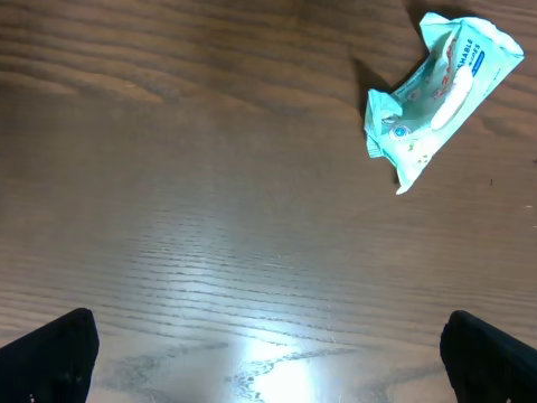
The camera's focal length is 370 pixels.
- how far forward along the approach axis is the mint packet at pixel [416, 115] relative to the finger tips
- 168 mm along the approach axis.
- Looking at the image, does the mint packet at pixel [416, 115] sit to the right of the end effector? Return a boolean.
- true
